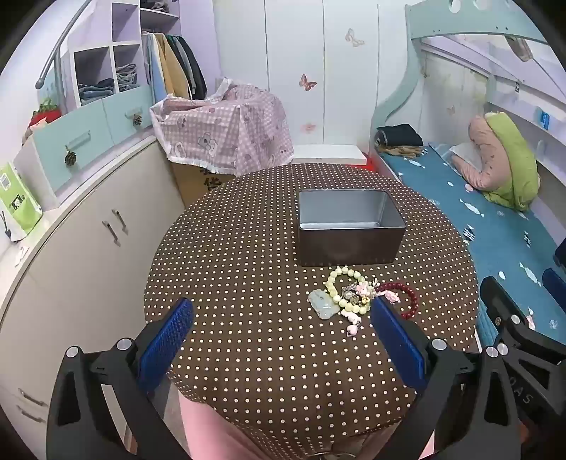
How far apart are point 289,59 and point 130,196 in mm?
1357

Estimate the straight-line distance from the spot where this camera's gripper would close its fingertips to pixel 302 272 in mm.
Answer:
174

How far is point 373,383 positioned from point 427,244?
0.825ft

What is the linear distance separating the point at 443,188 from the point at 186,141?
1.40 meters

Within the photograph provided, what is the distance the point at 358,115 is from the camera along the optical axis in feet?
4.69

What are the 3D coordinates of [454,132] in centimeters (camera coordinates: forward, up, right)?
(130.8, 91.4, 149.0)

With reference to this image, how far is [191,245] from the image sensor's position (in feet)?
1.18

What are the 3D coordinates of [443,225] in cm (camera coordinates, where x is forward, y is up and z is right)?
(35.0, 2.4, 31.5)

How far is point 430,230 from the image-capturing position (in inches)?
13.56

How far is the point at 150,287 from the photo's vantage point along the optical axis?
11.41 inches

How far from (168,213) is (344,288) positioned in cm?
104.2

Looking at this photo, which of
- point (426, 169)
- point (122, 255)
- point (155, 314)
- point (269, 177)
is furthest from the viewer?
point (426, 169)

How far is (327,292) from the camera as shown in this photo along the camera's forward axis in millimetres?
276

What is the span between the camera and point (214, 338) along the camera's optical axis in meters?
0.23

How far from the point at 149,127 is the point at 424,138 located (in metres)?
2.00

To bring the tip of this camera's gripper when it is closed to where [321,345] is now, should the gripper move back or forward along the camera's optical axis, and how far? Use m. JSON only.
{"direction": "forward", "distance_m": 0.091}

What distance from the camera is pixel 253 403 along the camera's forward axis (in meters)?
0.17

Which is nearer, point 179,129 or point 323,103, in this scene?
point 179,129

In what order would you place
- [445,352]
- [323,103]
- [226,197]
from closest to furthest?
1. [445,352]
2. [226,197]
3. [323,103]

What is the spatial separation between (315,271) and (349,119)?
1571 mm

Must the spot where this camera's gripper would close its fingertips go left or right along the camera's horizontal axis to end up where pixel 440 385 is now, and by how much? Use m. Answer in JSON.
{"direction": "right", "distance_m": 0.048}

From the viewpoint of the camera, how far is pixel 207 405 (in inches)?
6.81

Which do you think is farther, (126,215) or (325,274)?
(126,215)

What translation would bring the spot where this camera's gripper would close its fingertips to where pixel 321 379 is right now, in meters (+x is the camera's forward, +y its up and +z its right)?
(0.060, -0.113, 0.039)

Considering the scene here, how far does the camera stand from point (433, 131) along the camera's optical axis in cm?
137.3

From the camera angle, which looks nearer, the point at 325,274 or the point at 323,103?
the point at 325,274

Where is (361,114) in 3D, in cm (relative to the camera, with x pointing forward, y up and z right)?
(141.7, 94.2, 59.3)
